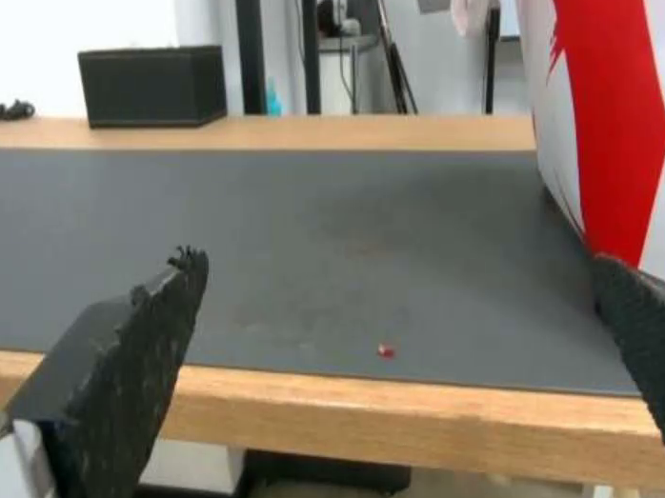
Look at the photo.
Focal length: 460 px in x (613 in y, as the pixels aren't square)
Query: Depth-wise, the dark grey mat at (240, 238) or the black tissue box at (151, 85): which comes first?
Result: the dark grey mat
